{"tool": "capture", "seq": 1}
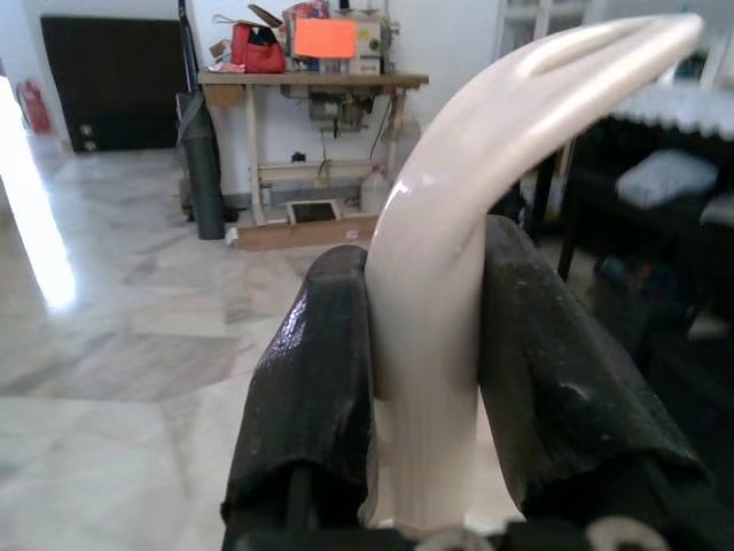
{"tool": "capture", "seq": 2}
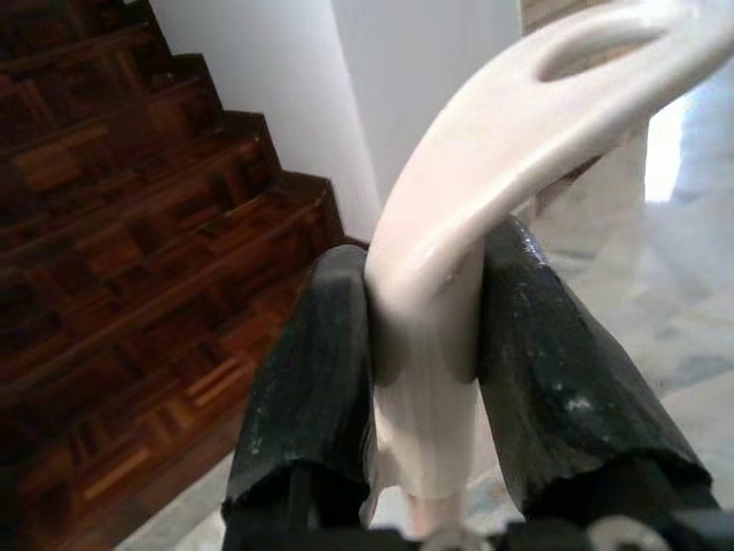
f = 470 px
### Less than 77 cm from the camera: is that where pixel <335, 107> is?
no

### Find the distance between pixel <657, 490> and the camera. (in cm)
7.9

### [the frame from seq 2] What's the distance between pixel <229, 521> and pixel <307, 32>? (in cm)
98.1

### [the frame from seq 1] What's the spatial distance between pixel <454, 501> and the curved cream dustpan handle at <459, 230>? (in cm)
7.1

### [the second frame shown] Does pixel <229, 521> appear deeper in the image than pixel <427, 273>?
yes

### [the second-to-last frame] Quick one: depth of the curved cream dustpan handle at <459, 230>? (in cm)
6.9

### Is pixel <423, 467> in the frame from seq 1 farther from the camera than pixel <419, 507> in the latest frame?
no

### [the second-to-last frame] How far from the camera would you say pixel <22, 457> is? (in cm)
101.4

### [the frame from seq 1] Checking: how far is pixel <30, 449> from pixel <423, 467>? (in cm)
126.5

